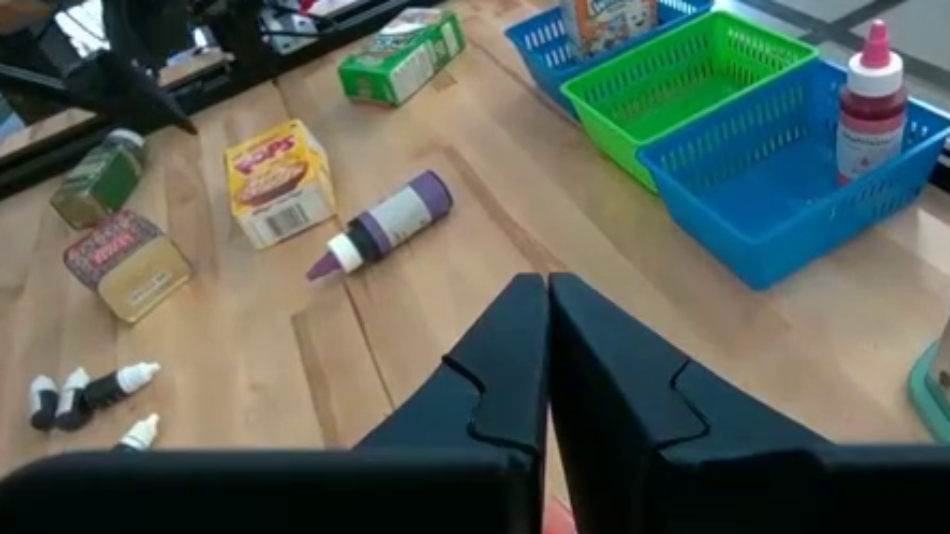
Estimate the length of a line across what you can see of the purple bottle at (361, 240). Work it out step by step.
Actual span ~ 12.0 cm
Endpoints: (307, 277), (445, 186)
Apparent span = sqrt((445 - 307)**2 + (277 - 186)**2) = 165 px
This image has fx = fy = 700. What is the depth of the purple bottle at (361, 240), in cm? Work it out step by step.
Distance = focal length * actual span / apparent span = 700 * 12.0 / 165 = 50.9 cm
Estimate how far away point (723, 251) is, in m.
0.42
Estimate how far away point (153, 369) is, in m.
0.48
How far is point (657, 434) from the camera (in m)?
0.06
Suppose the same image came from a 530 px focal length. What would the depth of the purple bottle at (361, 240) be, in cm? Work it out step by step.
Distance = focal length * actual span / apparent span = 530 * 12.0 / 165 = 38.5 cm
